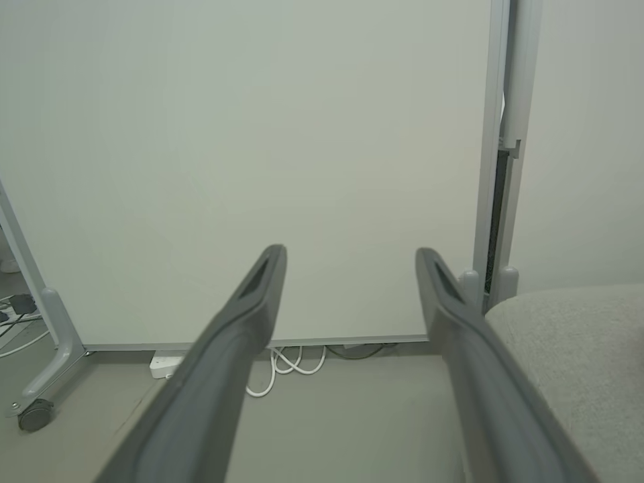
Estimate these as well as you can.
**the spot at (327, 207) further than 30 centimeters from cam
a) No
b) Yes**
b

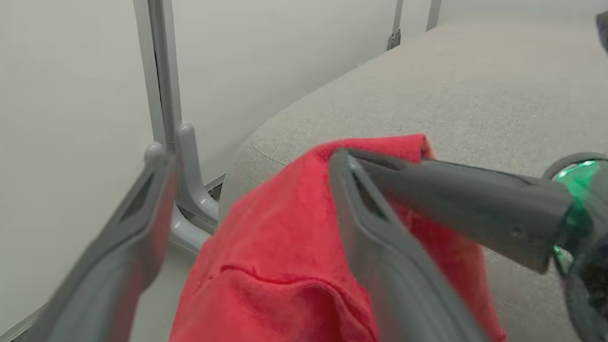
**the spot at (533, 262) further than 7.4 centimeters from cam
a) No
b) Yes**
b

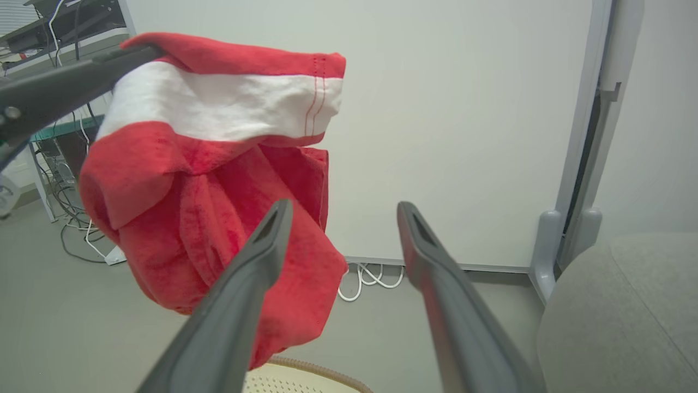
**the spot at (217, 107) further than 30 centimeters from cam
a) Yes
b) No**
b

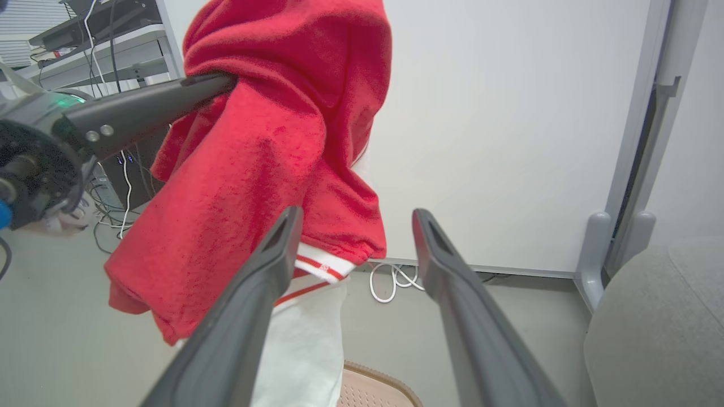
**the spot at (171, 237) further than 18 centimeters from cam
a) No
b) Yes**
a

